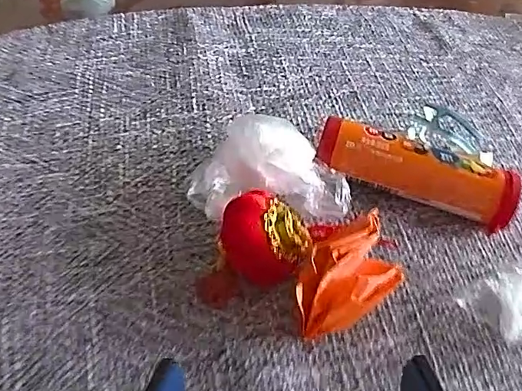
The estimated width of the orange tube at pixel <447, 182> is 1.0 inches.
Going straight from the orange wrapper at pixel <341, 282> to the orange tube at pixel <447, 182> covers 3.1 inches.
